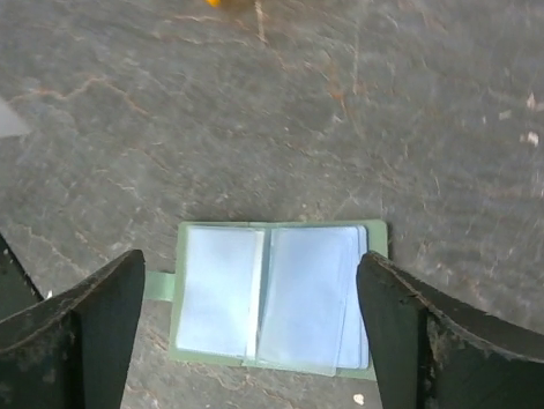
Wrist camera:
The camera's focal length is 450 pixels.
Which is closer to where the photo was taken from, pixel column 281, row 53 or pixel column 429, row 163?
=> Pixel column 429, row 163, I think.
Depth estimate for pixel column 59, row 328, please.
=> It's about 8.4 cm away.
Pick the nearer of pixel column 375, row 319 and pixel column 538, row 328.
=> That would be pixel column 375, row 319.
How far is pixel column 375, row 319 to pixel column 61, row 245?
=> About 34.7 cm apart.
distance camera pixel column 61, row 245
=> It's 39.8 cm away.
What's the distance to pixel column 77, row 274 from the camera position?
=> The camera is 38.6 cm from pixel column 77, row 274.
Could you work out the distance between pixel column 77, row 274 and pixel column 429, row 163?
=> I get 29.9 cm.
